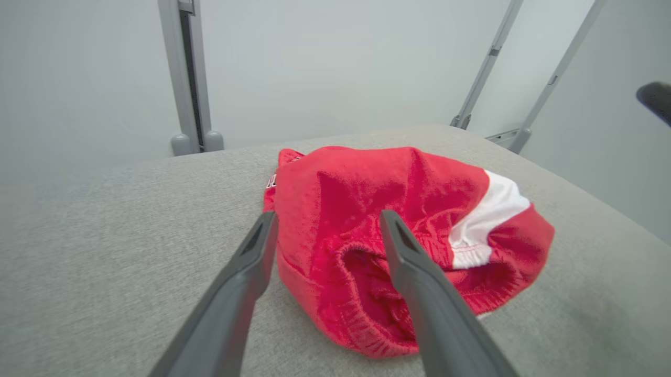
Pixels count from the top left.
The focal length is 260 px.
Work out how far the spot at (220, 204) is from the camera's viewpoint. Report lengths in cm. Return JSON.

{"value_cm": 22.8}

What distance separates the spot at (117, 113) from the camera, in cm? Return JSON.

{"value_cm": 48.3}

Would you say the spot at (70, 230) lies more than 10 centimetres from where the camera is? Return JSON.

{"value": true}

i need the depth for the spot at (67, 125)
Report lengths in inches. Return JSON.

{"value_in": 17.6}

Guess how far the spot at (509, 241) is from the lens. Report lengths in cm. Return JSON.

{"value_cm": 15.0}

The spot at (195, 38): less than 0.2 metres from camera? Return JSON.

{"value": false}

